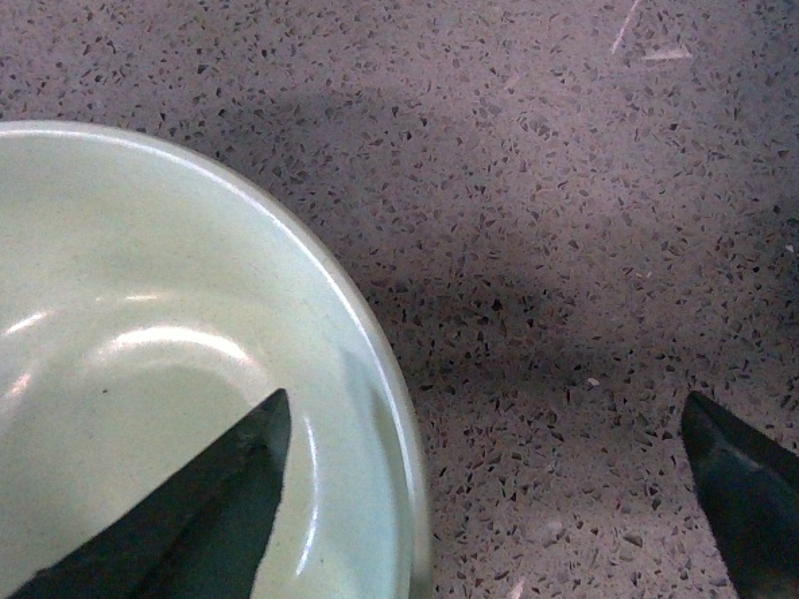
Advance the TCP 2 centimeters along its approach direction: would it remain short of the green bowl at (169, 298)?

Yes

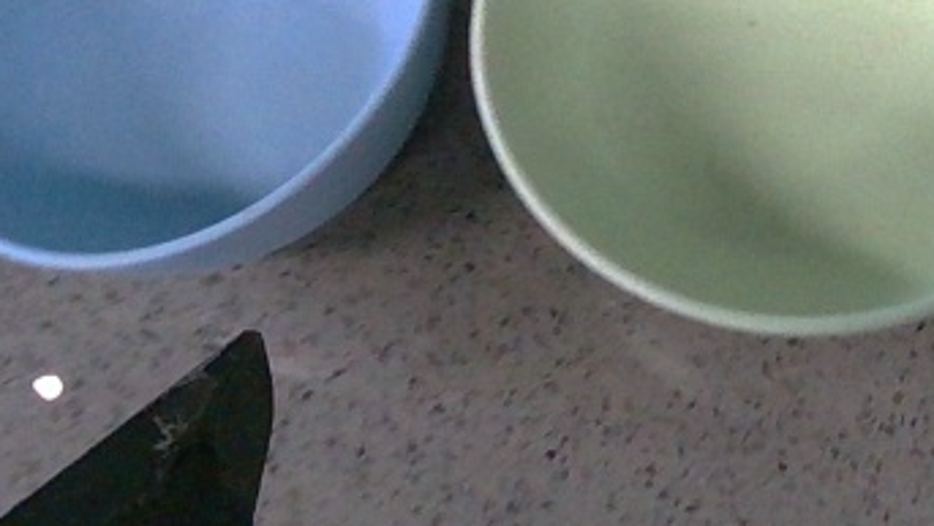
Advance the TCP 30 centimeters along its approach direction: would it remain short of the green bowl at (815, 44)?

No

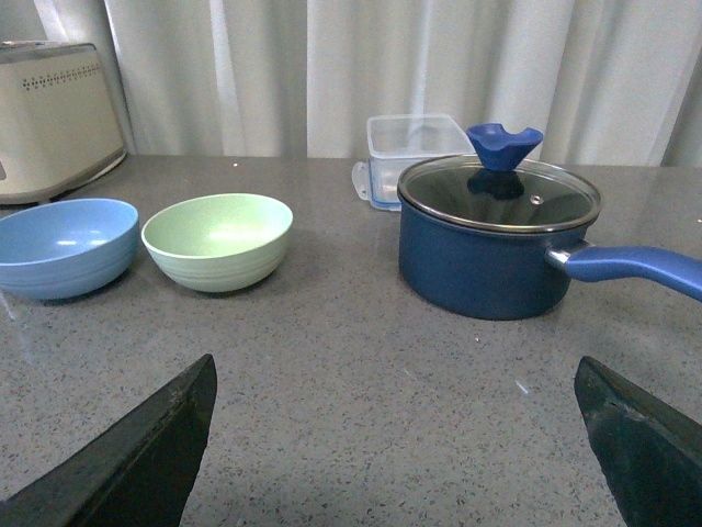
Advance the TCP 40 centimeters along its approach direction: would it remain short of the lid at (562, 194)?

No

